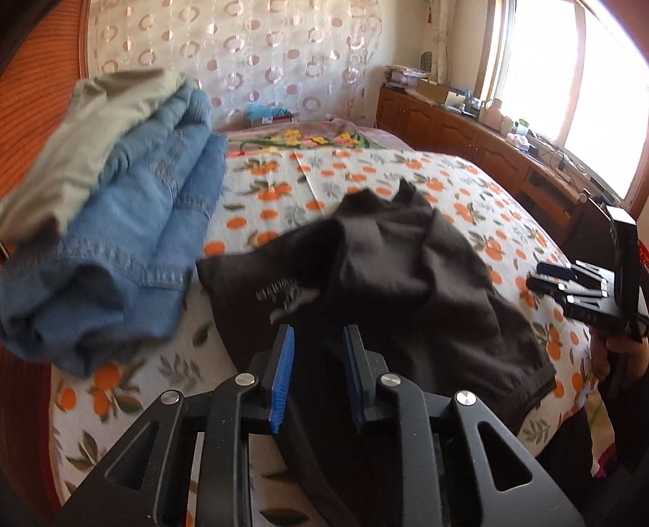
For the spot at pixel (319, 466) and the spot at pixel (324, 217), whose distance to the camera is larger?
the spot at pixel (324, 217)
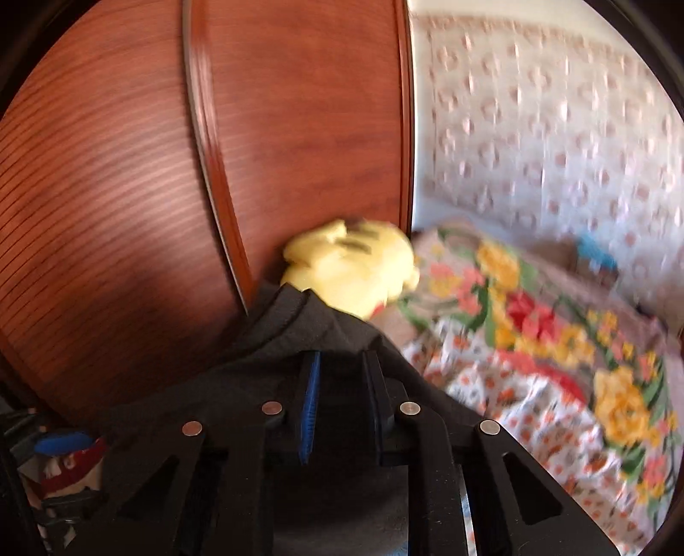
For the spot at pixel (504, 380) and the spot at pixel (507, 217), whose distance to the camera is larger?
the spot at pixel (507, 217)
